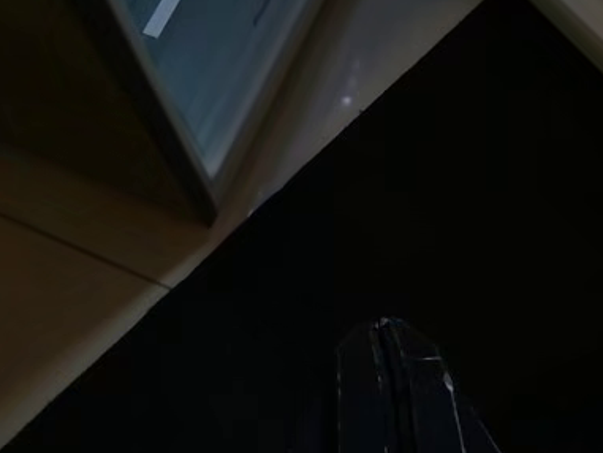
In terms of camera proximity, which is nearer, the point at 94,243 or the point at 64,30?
the point at 64,30

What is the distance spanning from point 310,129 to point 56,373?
38.7 cm

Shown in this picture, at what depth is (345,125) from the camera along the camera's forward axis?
0.741m

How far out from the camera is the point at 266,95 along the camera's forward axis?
699mm

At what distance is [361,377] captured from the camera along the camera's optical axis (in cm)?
8.4

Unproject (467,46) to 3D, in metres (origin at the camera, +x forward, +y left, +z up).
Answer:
(0.767, -0.202, 0.217)

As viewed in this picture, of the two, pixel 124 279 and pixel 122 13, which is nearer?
pixel 122 13

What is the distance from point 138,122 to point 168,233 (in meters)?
0.270

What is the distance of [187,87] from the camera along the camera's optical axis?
598mm

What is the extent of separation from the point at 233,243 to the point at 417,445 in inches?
24.97

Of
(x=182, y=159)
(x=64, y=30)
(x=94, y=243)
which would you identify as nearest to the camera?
(x=64, y=30)

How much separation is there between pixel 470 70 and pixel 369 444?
74.0cm

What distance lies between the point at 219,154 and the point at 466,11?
0.370m

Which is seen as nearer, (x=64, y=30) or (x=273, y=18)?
(x=64, y=30)

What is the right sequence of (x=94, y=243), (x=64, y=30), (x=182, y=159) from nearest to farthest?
(x=64, y=30) → (x=182, y=159) → (x=94, y=243)

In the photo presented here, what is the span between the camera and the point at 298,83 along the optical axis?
0.759 m

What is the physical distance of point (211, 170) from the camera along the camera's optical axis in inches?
25.11

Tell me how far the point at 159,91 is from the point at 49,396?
383 millimetres

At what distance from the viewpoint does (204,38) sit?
1.983 feet

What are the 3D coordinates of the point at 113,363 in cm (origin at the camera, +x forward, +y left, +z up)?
(67.1, 19.9, -14.5)

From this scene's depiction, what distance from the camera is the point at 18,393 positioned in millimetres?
672

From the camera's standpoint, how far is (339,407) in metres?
0.081

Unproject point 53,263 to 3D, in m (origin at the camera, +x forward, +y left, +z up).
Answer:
(0.713, 0.275, -0.042)
